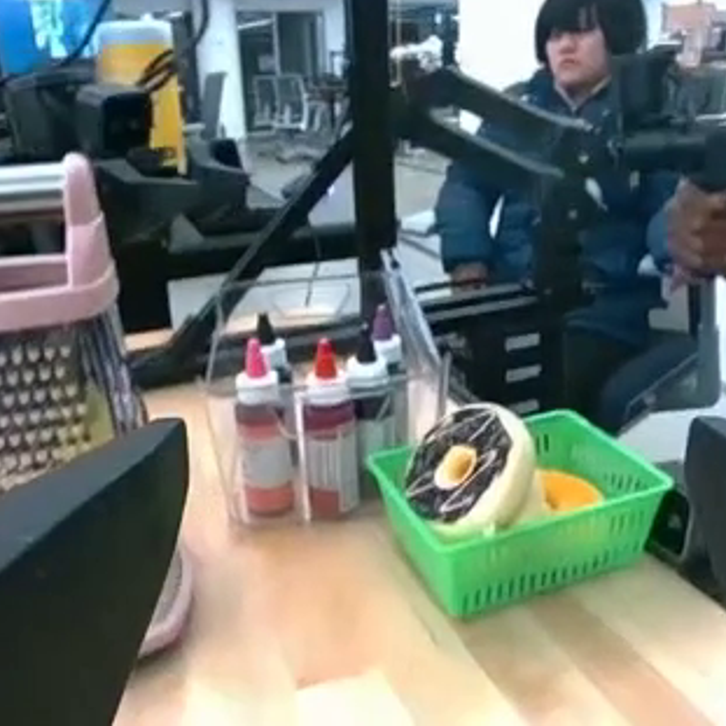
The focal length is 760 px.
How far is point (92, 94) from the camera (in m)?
0.575
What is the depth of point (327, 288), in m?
0.799
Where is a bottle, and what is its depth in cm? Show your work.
Position in the image: (330, 444)
Opposite edges: (319, 342), (335, 516)
Apparent size = sqrt((335 - 319)**2 + (516 - 342)**2) = 175 px
Real size ~ 12.0 cm
Distance from the camera = focal length * real size / apparent size = 760 * 12.0 / 175 = 52.1 cm
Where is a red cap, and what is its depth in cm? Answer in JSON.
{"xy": [325, 367], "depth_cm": 49.5}
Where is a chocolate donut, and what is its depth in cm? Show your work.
Position in the image: (470, 477)
Opposite edges: (405, 493), (533, 450)
Apparent size = sqrt((533 - 405)**2 + (493 - 450)**2) = 135 px
Real size ~ 7.9 cm
Distance from the camera = focal length * real size / apparent size = 760 * 7.9 / 135 = 44.5 cm
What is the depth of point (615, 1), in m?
1.516
